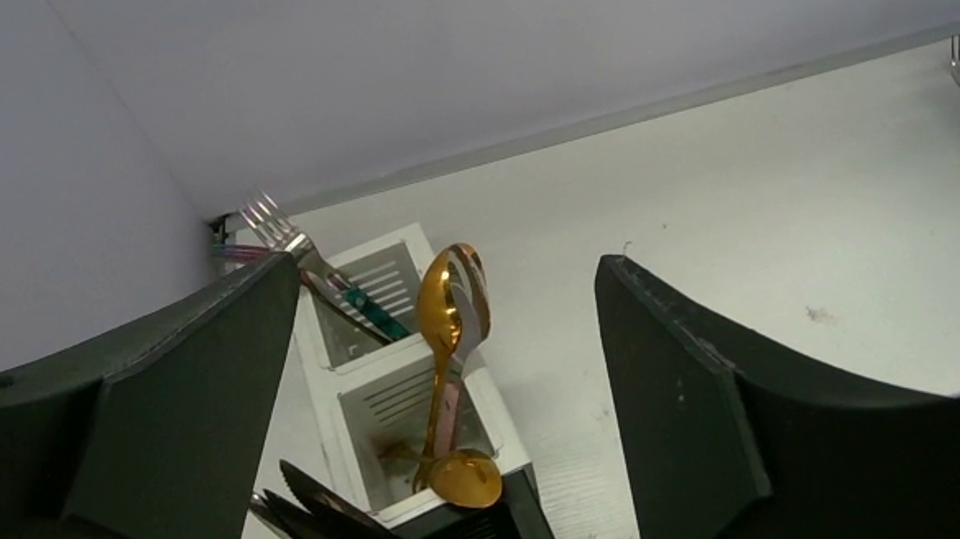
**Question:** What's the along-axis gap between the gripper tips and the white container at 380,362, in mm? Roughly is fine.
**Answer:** 91mm.

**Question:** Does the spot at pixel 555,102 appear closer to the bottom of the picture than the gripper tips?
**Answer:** No.

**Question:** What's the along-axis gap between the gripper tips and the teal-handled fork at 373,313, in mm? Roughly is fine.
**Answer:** 145mm.

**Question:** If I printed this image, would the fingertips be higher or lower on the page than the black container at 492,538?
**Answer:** Higher.

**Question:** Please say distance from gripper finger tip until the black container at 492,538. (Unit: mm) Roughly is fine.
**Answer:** 267mm.

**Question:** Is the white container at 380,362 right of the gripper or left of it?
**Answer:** Left.

